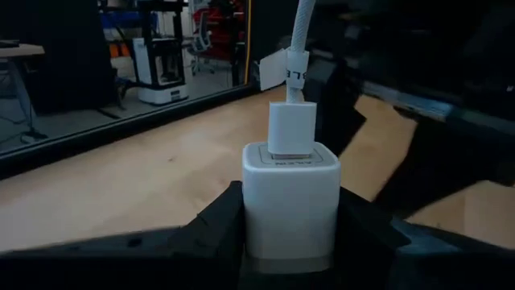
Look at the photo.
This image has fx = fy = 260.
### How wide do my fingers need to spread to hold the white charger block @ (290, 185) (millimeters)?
Approx. 29 millimeters

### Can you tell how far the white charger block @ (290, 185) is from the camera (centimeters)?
Approx. 8.1 centimeters

